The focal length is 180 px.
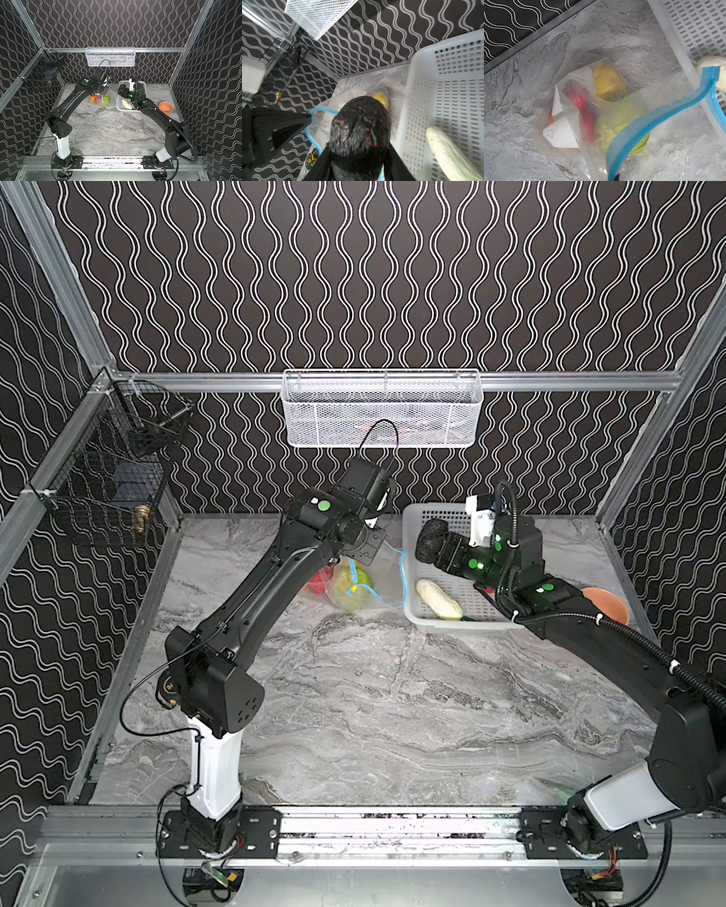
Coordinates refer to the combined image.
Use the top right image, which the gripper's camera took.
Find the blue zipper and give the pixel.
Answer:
[663, 111]

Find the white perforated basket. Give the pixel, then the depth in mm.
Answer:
(679, 52), 244 mm

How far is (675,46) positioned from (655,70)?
0.109 m

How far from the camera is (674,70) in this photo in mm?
344

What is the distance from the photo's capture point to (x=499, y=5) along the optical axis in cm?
39.0

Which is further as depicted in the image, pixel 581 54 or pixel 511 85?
pixel 511 85

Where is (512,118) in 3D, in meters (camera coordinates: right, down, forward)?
(-0.216, 0.062, 0.433)

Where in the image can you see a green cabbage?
(621,125)

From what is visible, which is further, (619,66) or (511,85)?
(511,85)

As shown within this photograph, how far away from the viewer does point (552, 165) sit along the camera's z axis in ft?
1.270

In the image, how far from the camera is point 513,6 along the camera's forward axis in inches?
15.89

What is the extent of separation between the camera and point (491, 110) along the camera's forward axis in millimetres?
455

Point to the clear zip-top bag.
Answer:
[671,169]

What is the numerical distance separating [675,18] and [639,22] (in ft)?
0.238

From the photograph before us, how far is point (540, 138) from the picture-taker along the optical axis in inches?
15.92

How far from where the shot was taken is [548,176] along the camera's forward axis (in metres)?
0.386

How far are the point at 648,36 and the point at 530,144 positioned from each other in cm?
33.8

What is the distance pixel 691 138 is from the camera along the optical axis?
1.044ft

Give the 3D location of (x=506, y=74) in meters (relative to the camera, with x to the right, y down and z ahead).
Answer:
(-0.244, -0.037, 0.458)

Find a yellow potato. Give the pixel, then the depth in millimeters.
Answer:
(607,78), 328 millimeters

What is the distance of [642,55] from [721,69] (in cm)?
14.6
